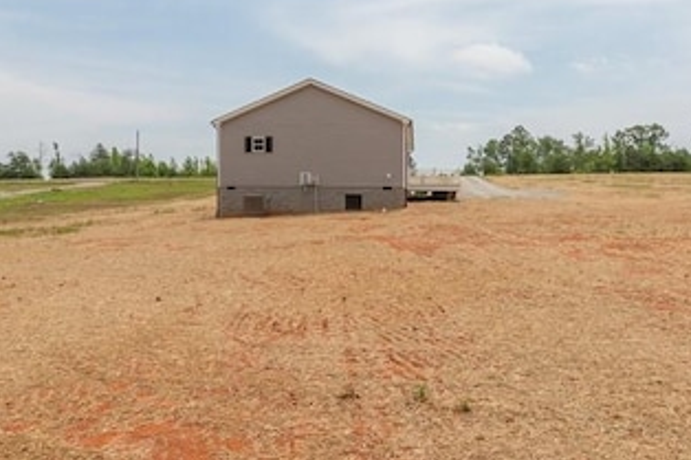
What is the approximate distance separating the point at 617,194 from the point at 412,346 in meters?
31.3

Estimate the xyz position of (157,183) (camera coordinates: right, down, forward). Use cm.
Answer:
(-2259, -560, 7891)

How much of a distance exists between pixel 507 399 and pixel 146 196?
50.7 meters

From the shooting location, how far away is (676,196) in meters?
33.4

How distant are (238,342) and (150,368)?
1.31m

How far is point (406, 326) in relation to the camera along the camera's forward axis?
370 inches

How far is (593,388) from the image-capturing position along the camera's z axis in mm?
6741

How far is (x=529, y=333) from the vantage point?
344 inches

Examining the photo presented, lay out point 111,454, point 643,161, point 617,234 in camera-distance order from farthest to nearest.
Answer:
1. point 643,161
2. point 617,234
3. point 111,454

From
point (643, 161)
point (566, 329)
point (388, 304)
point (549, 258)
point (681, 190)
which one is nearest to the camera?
point (566, 329)

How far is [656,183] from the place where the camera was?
47353 millimetres

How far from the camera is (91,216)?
3355cm

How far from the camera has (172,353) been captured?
28.1ft

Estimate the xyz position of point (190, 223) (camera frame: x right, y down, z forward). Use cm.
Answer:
(-640, -29, 2719)

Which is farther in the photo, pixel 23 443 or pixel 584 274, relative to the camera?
pixel 584 274

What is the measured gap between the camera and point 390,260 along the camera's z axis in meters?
14.7

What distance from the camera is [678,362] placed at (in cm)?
742

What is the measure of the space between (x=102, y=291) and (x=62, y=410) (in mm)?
5949

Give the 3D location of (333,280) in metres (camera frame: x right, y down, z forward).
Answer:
(-0.23, 0.97, 12.78)

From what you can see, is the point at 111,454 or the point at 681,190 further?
the point at 681,190

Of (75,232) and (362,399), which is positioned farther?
(75,232)

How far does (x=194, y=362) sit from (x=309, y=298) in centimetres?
349

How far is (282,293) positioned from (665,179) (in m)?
51.1
